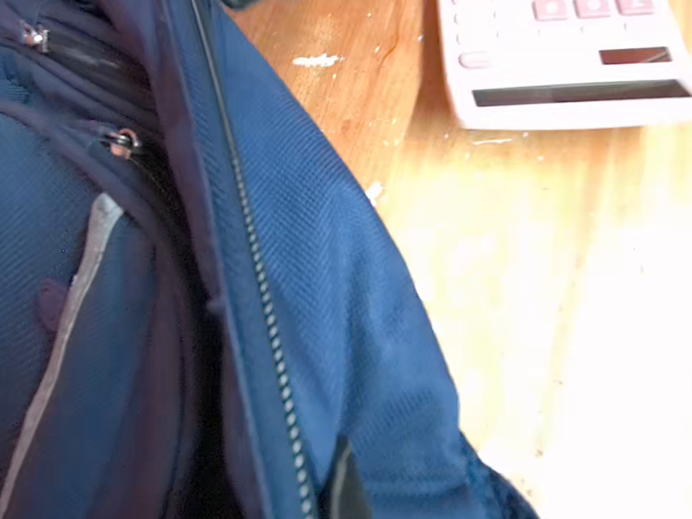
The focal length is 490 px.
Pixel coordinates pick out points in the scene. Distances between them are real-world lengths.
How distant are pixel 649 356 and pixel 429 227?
115mm

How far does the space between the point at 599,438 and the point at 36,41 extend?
0.297 m

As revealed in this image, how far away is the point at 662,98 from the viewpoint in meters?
0.238

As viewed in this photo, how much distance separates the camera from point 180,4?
0.114 meters

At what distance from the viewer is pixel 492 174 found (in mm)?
274

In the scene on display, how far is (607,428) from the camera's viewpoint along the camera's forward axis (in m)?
0.248

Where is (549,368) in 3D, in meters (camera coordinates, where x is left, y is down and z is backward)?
(-0.096, 0.047, -0.255)

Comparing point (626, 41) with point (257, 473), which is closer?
point (257, 473)

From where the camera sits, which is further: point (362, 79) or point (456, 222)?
point (362, 79)

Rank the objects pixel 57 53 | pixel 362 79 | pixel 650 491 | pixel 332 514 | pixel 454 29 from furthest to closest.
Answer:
pixel 362 79
pixel 454 29
pixel 650 491
pixel 57 53
pixel 332 514

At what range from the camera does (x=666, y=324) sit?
254 mm

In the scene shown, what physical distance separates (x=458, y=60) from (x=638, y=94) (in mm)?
87

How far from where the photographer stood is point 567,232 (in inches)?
10.46

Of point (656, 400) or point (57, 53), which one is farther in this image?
point (656, 400)

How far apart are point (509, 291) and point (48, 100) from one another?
0.759 ft

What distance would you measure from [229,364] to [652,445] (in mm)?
231

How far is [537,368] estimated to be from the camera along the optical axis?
255mm

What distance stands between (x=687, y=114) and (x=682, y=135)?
4.7cm

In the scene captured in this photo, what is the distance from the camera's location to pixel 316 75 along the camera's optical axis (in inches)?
11.58

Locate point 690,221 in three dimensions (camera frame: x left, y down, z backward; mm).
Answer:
(-172, -20, -262)

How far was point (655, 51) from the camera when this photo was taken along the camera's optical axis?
254 millimetres

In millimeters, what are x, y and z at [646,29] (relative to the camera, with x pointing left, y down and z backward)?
(-158, -115, -259)

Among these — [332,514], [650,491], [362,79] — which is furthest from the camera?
[362,79]
